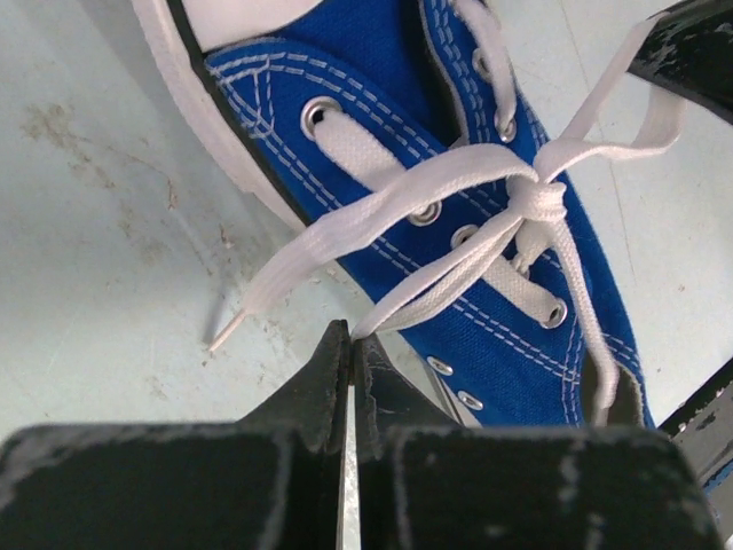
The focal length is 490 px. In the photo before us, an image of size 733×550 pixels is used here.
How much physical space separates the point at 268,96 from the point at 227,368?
91mm

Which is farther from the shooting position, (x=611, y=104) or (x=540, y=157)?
(x=611, y=104)

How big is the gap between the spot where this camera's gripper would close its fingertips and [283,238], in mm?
39

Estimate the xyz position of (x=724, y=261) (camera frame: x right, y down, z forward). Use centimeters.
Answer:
(19.3, -0.7, 26.5)

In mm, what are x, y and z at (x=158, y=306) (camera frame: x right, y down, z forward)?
(-63, 9, 147)

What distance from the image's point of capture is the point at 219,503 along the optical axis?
1.21 inches

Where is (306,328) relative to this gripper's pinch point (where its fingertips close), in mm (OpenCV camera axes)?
(-17, 0, 21)

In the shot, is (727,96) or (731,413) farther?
(731,413)

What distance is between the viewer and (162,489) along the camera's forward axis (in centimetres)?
3.1

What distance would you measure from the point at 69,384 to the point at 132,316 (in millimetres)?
26

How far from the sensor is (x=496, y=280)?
13.3 cm

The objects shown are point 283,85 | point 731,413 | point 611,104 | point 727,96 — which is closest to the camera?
point 283,85

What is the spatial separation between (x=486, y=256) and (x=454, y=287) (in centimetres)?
1.1

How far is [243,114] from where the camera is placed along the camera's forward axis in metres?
0.113

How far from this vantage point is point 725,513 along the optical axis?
0.321 metres

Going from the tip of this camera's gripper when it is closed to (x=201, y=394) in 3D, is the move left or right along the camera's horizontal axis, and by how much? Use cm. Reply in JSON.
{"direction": "left", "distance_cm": 5.0}

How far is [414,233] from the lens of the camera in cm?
12.5

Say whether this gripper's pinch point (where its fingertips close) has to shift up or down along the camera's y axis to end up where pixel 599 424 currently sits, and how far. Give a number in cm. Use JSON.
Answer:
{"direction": "down", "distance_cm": 3.0}

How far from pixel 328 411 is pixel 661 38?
0.449 feet

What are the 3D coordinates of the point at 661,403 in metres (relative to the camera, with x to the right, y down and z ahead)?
(0.163, 0.071, 0.271)

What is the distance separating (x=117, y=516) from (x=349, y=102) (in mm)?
98

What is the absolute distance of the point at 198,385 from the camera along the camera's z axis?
158 millimetres

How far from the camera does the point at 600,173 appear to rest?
0.212 metres

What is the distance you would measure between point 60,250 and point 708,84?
0.183m

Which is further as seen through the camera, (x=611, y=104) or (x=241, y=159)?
(x=611, y=104)

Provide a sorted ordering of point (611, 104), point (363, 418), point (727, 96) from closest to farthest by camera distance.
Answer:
point (363, 418) < point (727, 96) < point (611, 104)

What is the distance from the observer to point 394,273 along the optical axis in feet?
0.426
